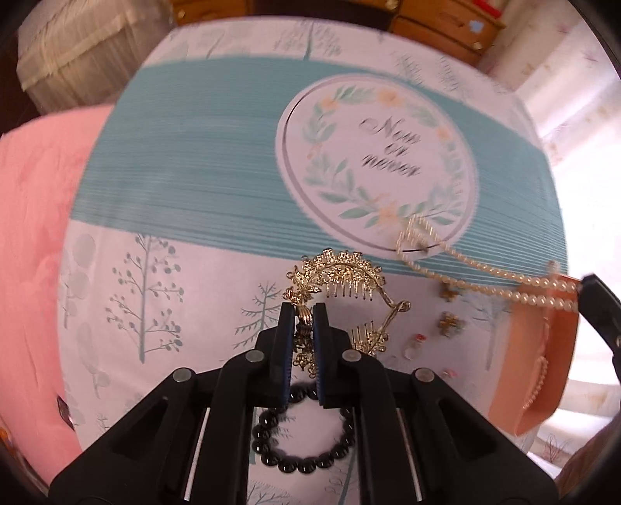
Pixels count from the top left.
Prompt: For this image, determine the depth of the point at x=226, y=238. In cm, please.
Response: 17.4 cm

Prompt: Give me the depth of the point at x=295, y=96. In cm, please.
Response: 20.3 cm

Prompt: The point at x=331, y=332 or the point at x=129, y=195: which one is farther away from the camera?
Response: the point at x=129, y=195

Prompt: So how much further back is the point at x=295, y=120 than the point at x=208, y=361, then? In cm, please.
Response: 4.1 cm

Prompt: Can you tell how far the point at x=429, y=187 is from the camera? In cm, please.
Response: 19.1 cm

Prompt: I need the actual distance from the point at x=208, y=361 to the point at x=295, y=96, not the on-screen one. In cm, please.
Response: 24.8 cm

